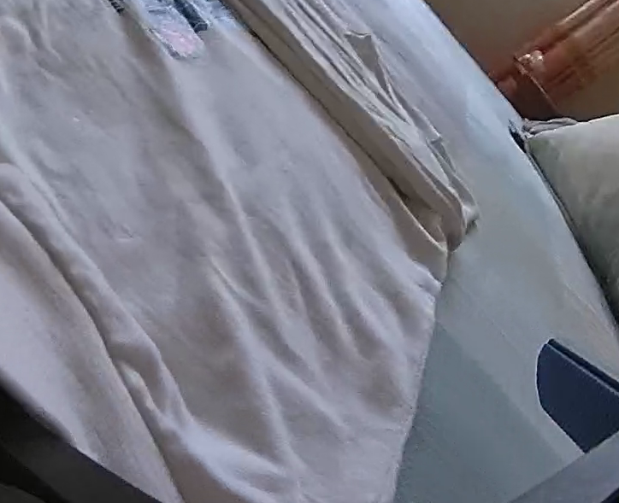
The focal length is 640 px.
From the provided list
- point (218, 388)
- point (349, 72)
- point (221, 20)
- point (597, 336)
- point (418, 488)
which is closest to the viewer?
point (218, 388)

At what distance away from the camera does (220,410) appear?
0.17 m

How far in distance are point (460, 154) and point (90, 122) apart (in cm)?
46.5

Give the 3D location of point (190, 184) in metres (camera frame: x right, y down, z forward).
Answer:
(-0.042, -0.023, 0.218)

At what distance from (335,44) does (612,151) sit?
724 mm

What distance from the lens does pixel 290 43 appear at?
1.207 feet

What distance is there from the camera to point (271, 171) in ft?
0.89

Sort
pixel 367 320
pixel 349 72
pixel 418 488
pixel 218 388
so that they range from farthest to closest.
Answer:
pixel 349 72
pixel 367 320
pixel 418 488
pixel 218 388

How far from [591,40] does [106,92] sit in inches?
97.01

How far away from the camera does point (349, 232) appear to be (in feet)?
0.96

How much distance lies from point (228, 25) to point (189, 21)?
0.149ft

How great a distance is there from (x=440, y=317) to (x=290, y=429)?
15.9 centimetres

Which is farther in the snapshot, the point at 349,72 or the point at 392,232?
the point at 349,72

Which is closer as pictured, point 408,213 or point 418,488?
point 418,488

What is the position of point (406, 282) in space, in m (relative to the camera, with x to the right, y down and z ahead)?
(0.046, 0.015, 0.304)

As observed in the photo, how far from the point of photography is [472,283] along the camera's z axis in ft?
1.31

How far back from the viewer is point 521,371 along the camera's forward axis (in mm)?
375

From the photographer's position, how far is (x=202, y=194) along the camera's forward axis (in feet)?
0.72

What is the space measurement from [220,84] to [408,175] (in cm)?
14.4

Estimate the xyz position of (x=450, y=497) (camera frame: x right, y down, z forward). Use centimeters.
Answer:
(5.2, 9.5, 22.7)

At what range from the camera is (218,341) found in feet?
0.60

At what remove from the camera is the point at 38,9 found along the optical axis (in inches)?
7.91

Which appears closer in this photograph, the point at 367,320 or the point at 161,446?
the point at 161,446
